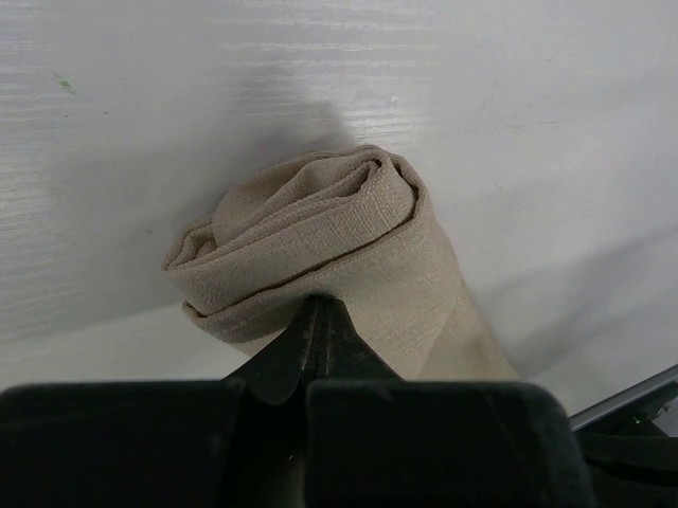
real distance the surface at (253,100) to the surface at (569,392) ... 15 inches
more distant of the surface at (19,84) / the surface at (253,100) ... the surface at (253,100)
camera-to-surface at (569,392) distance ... 15 inches
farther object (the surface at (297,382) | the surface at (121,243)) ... the surface at (121,243)
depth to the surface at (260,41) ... 4 inches
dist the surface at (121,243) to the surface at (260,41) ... 3 inches
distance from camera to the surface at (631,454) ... 8 inches
